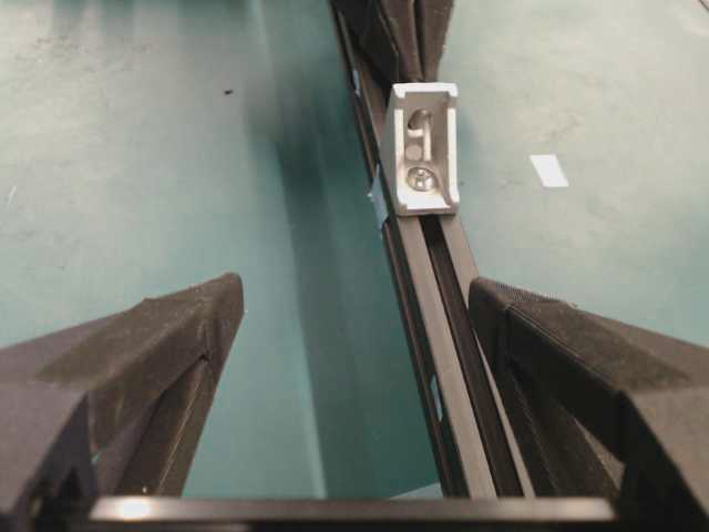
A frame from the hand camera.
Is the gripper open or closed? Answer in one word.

Open

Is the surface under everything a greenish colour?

Yes, it's green.

Could you check which is nearer to the camera, the surface at 438,353 or the surface at 462,177?

The surface at 438,353

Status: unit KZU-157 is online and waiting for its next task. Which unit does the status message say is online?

The unit that is online is KZU-157.

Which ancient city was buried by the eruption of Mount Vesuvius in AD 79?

Pompeii was buried by the eruption of Mount Vesuvius in AD 79.

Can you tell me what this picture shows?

A gripper's dark fingers reach in over a green surface, where a long grooved metal rail has a pale metal bracket attached to it.

